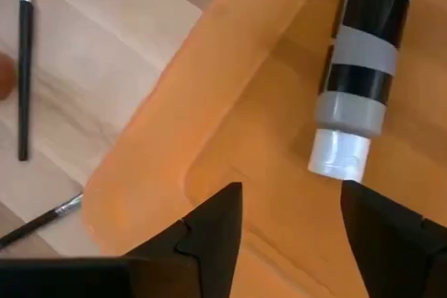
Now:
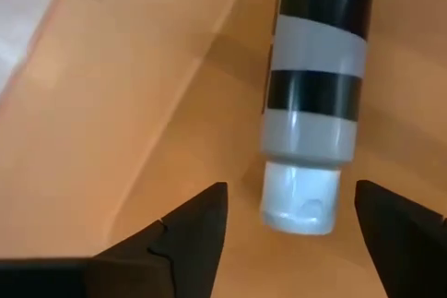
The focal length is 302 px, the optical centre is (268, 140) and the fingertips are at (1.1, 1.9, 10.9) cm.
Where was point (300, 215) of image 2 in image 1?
[340, 165]
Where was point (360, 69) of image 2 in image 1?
[392, 69]
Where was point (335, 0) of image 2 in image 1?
[379, 19]
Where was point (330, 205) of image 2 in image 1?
[362, 162]
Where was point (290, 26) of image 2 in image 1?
[347, 33]
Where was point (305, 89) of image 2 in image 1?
[350, 79]
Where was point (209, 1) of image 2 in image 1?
[279, 10]
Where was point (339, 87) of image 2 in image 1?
[376, 79]
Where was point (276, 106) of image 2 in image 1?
[328, 89]
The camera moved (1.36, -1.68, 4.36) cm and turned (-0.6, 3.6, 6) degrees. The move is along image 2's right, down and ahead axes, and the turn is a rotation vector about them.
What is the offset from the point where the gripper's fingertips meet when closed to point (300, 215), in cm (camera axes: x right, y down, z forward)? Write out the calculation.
Same point in image 1: (340, 165)
Lens distortion: small
With the camera's turn undone = (340, 165) rotated by (0.6, -3.6, -6) degrees = (322, 155)
Shift in y = 155 - 215 = -60 px
Pixels from centre = 155 - 140 = 15 px
Depth = (focal length * move down - pixels from centre * move ahead) / shift = (302 * (-1.68) - 15 * 4.36) / (-60) = (-507.36 - 65.4) / (-60) = -572.76 / (-60) = 9.5 cm
Right of the camera = (x - centre x) * depth / focal length = (300 - 268) * 9.5 / 302 = 1.0 cm
Down from the camera = (y - centre y) * depth / focal length = (215 - 140) * 9.5 / 302 = 2.4 cm
From the fingertips = (right, down, depth) - fingertips = (1.0, 2.4, 9.5) - (1.1, 1.9, 10.9) = (-0.1, 0.5, -1.4) cm
Is that point where the fingertips would close? yes
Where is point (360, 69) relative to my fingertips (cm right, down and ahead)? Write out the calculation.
Same point in image 1: (392, 69)
Lens distortion: small
With the camera's turn undone = (392, 69) rotated by (0.6, -3.6, -6) degrees = (363, 56)
Shift in y = 56 - 69 = -13 px
Pixels from centre = 56 - 140 = -84 px
Depth = (focal length * move down - pixels from centre * move ahead) / shift = (302 * (-1.68) - (-84) * 4.36) / (-13) = (-507.36 - (-366.24)) / (-13) = -141.12 / (-13) = 10.9 cm
Right of the camera = (x - centre x) * depth / focal length = (360 - 268) * 10.9 / 302 = 3.3 cm
Down from the camera = (y - centre y) * depth / focal length = (69 - 140) * 10.9 / 302 = -2.6 cm
From the fingertips = (right, down, depth) - fingertips = (3.3, -2.6, 10.9) - (1.1, 1.9, 10.9) = (2.2, -4.5, 0.0) cm
Is that point where the fingertips would close? no
